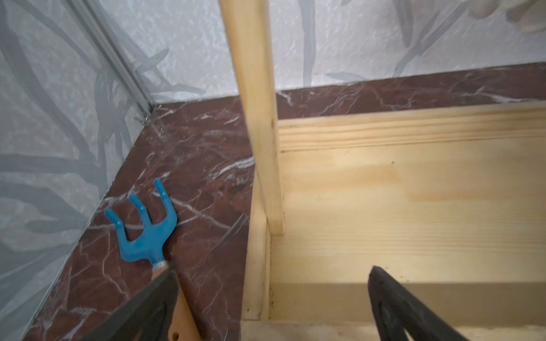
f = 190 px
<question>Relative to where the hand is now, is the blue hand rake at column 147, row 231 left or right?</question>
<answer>left</answer>
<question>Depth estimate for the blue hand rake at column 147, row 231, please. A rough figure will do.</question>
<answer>approx. 9 in</answer>
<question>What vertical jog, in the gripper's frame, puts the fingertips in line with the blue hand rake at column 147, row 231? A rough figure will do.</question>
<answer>3 in down</answer>
